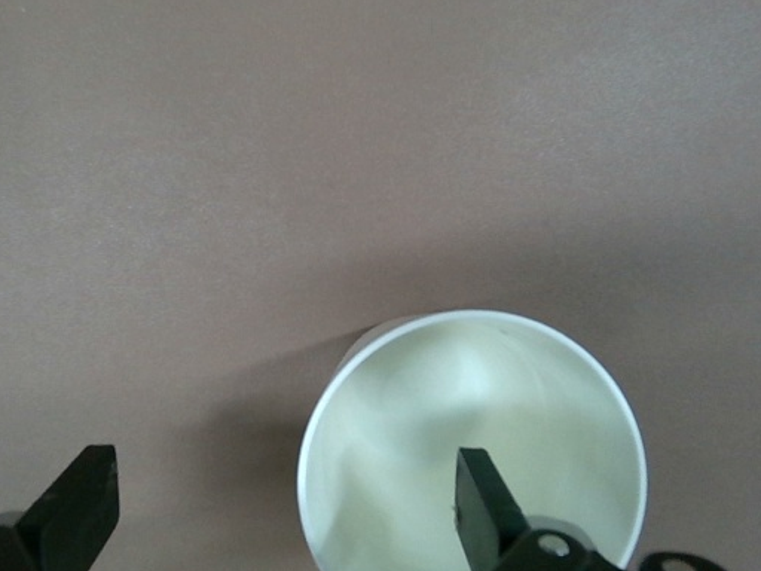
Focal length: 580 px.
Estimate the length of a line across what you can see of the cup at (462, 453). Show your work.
Actual size ~ 7.8 cm
Opposite edges: (297, 493), (631, 413)
Apparent size = sqrt((631 - 297)**2 + (493 - 413)**2) = 343 px
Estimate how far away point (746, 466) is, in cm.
21.0
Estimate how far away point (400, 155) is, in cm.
20.9
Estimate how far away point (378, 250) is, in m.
0.21
